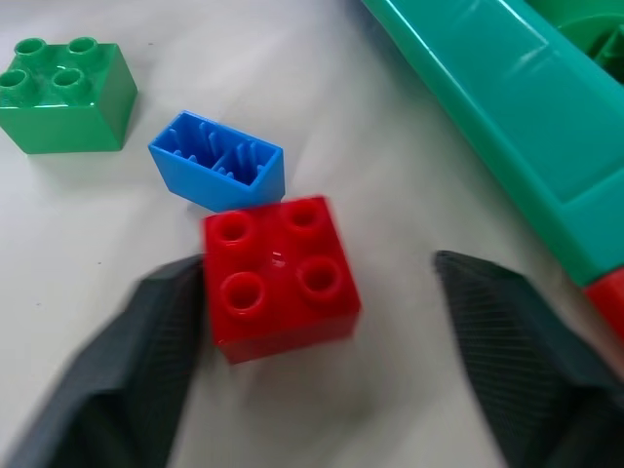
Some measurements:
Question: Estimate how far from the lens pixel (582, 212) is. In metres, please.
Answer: Around 0.077 metres.

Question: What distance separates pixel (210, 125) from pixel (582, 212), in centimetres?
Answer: Straight line: 8.9 centimetres.

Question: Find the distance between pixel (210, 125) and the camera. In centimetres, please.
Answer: Maybe 10.2 centimetres.

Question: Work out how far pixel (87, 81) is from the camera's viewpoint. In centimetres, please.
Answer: 11.5 centimetres, roughly.

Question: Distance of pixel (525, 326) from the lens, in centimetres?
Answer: About 6.5 centimetres.

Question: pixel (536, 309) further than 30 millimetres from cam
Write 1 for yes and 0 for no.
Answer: 1

